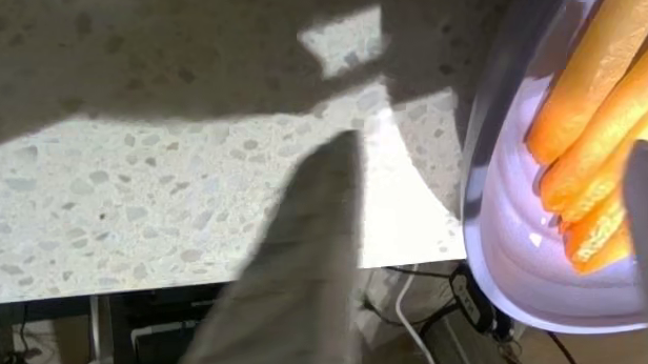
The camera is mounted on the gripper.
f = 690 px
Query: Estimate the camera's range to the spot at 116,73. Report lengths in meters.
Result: The camera is 0.123 m from the spot at 116,73.
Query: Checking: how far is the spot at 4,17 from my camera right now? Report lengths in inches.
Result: Roughly 4.4 in.
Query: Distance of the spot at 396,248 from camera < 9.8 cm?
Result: No
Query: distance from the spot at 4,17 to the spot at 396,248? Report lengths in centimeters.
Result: Straight line: 10.2 cm.
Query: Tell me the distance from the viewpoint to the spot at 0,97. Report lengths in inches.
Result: 4.8 in, roughly.
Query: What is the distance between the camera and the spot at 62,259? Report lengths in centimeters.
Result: I'd estimate 14.9 cm.
